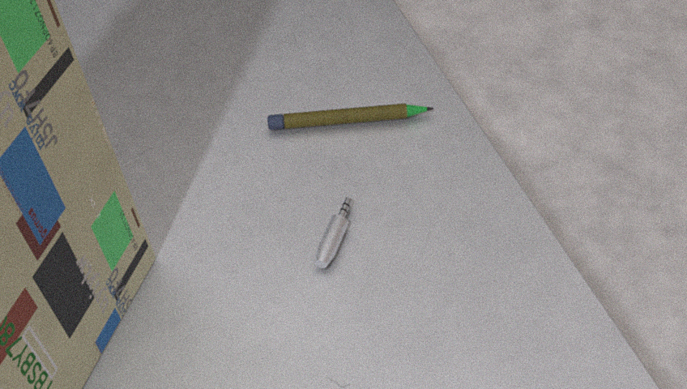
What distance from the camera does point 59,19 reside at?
0.871ft

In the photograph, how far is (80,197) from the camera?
29.7 cm

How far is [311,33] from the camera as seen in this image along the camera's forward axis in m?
0.47

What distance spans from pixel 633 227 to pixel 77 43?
888 mm

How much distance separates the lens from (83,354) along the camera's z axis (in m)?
0.32

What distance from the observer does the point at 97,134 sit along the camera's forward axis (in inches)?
11.83

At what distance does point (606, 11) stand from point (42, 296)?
1.38 metres

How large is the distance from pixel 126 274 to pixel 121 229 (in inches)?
0.89

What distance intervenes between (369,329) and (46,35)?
171 millimetres

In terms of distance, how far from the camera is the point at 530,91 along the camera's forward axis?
1342mm

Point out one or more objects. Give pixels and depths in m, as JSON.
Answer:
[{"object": "pen", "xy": [343, 116], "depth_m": 0.413}]

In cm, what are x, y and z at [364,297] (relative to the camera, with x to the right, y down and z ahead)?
(0.9, 4.5, 34.7)

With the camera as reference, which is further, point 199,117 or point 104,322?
point 199,117

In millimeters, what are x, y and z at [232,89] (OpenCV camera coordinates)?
(-61, -58, 442)

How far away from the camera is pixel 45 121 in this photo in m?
0.27

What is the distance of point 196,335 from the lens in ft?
1.11

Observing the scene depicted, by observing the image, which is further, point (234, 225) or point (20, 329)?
point (234, 225)

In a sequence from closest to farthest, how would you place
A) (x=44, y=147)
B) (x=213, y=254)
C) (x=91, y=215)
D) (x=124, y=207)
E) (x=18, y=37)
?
(x=18, y=37)
(x=44, y=147)
(x=91, y=215)
(x=124, y=207)
(x=213, y=254)
